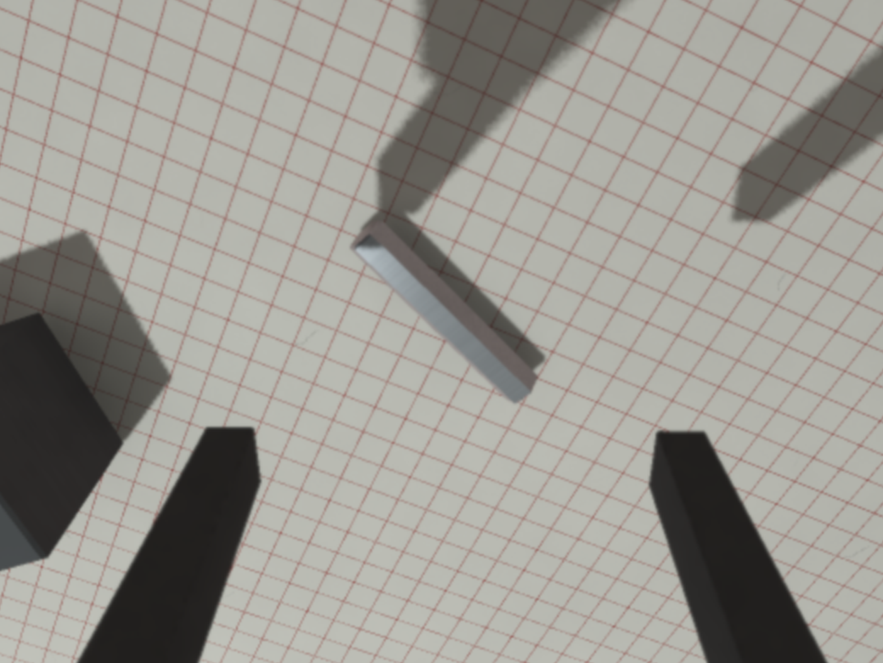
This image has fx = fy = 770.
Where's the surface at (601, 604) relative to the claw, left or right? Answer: Right.
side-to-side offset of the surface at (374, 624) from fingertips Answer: Left by 23 millimeters.
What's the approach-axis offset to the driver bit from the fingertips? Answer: Approximately 46 millimeters.
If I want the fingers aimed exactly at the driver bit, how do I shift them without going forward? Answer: Left by 3 millimeters, up by 3 millimeters.
